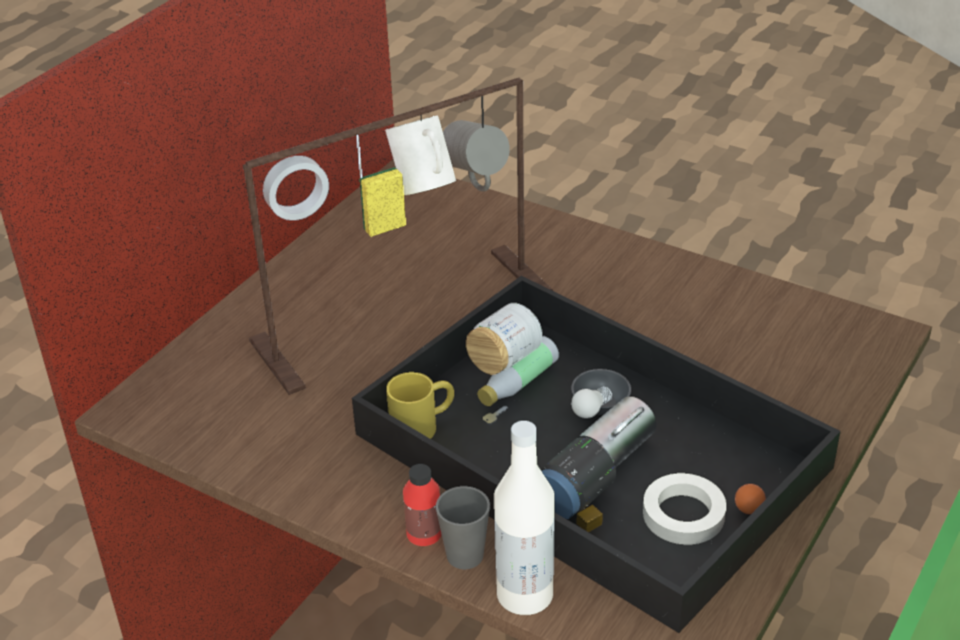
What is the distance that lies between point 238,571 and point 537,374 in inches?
34.74

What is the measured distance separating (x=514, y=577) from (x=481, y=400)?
0.415 m

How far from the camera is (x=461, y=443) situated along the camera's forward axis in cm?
211.2

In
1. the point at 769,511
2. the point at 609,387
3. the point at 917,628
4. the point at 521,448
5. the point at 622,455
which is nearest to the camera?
the point at 917,628

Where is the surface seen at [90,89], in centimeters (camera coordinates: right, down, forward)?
(-55.7, -32.9, 198.5)

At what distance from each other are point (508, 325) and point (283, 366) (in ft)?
1.275

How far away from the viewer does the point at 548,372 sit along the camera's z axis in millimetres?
2238

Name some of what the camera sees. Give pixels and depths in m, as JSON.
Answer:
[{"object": "mug", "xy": [476, 149], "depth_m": 2.232}]

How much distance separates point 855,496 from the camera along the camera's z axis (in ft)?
10.567

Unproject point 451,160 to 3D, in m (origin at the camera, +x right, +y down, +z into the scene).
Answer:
(-0.047, -0.262, 2.286)

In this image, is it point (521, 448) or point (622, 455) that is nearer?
point (521, 448)

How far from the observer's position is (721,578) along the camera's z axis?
1864mm

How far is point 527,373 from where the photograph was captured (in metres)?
2.185

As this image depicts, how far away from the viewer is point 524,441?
168.9 centimetres

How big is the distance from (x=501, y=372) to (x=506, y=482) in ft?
1.460

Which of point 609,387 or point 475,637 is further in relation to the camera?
point 475,637

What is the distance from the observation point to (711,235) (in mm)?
4060

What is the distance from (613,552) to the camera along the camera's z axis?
1836mm
